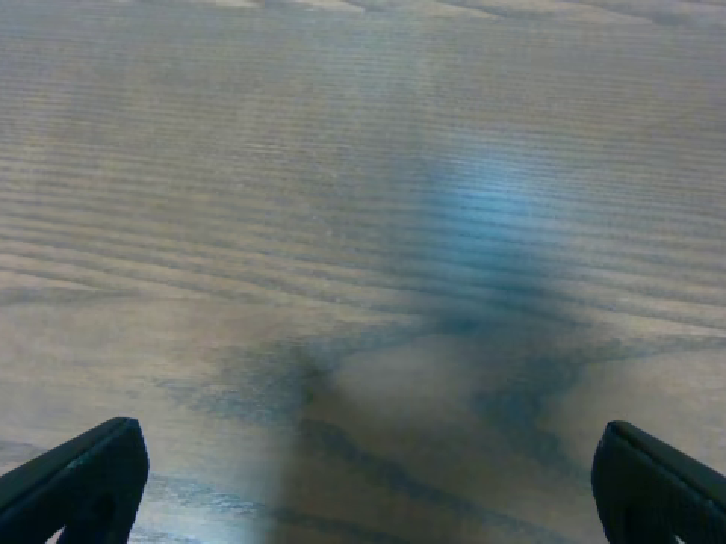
How far away does the point at (91,73) sit from the point where this was shot in centimetres?

25.8

From the point at (486,147), how far is the point at (91,73) in centimetres?

20.9

Find the depth of the point at (708,281). I need it in centimetres.

20.0

What is the depth value of the point at (345,378) in centimetres?

18.7

